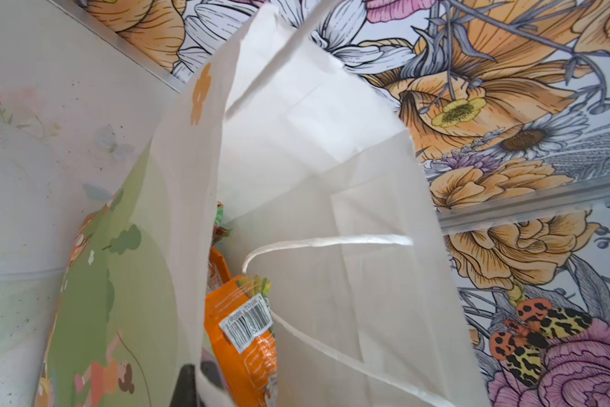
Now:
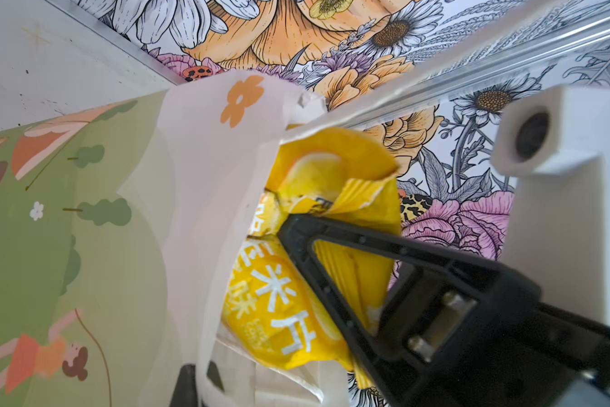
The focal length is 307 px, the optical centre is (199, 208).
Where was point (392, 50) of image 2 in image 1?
[526, 154]
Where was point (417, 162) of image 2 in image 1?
[565, 271]
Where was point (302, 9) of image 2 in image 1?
[424, 119]
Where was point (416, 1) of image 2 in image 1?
[554, 113]
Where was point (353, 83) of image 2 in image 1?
[477, 181]
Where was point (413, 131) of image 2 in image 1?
[558, 236]
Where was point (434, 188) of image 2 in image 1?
[593, 305]
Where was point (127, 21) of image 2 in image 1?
hidden
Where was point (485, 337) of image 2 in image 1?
moved
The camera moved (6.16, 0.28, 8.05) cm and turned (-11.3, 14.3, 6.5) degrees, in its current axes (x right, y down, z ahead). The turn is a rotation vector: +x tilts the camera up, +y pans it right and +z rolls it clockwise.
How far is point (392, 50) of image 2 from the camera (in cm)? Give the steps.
Same point in image 1: (526, 154)
Lens distortion: small, but non-square pixels can throw off triangulation
Estimated depth: about 53.9 cm
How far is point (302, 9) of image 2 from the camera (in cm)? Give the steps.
Same point in image 1: (424, 119)
Lens distortion: small, but non-square pixels can throw off triangulation
Estimated depth: about 44.5 cm
